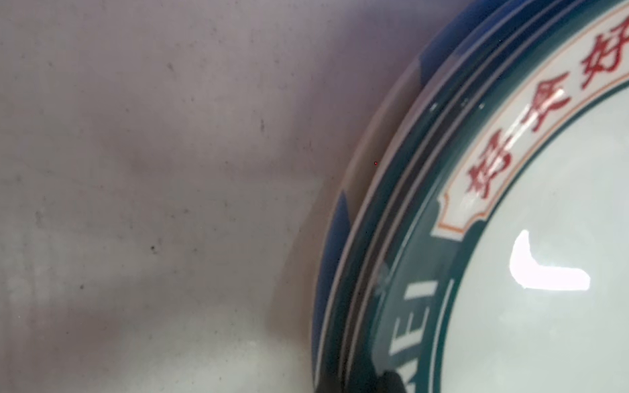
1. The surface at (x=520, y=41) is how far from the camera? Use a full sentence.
The surface at (x=520, y=41) is at a depth of 0.084 meters.
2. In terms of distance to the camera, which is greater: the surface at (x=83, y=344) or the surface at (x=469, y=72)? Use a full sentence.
For the surface at (x=83, y=344) versus the surface at (x=469, y=72), the deeper object is the surface at (x=83, y=344).
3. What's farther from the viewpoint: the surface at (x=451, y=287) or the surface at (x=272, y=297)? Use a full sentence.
Ranking the surface at (x=451, y=287) and the surface at (x=272, y=297) by depth, the farther comes out as the surface at (x=272, y=297).
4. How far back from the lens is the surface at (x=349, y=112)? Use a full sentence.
The photo places the surface at (x=349, y=112) at a depth of 0.118 meters.
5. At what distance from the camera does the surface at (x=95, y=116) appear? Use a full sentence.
The surface at (x=95, y=116) has a depth from the camera of 0.104 meters.
